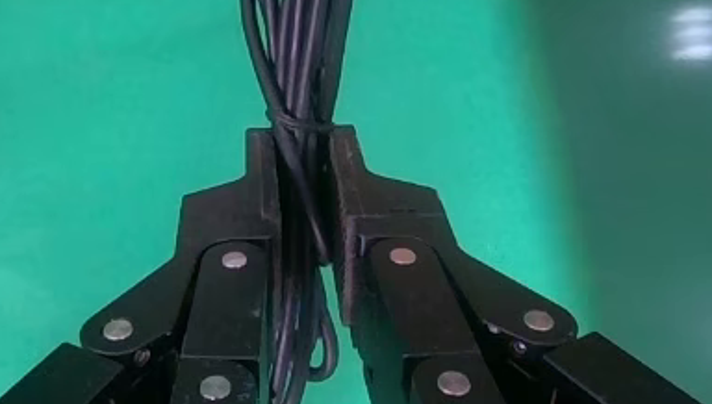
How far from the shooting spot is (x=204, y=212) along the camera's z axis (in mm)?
125

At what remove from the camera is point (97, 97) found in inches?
10.67

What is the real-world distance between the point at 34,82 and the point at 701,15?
12.08 inches

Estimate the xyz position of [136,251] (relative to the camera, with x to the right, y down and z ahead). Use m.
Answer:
(-0.079, 0.017, 0.283)

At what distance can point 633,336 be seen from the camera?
399 mm

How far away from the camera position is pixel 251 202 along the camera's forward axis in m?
0.13

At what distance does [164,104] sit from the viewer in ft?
0.93

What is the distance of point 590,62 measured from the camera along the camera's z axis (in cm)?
37.3

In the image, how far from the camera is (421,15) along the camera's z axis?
33.0cm

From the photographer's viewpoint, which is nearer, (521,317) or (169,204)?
(521,317)

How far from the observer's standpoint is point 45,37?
261mm

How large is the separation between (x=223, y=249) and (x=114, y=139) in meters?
0.17

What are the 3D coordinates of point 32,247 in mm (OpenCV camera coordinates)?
(-110, 16, 265)

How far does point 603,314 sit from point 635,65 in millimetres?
114

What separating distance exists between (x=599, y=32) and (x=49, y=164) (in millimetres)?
246

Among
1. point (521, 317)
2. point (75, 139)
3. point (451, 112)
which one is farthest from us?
point (451, 112)

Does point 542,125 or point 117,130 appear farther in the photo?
point 542,125

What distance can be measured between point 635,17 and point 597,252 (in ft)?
0.36

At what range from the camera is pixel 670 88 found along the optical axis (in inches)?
15.55

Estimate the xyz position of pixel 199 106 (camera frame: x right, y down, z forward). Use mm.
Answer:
(-58, -35, 289)

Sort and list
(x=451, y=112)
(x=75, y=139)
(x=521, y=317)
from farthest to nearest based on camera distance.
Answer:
(x=451, y=112) > (x=75, y=139) > (x=521, y=317)

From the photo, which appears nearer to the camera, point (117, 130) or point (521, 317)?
point (521, 317)

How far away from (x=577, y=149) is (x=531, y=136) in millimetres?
26
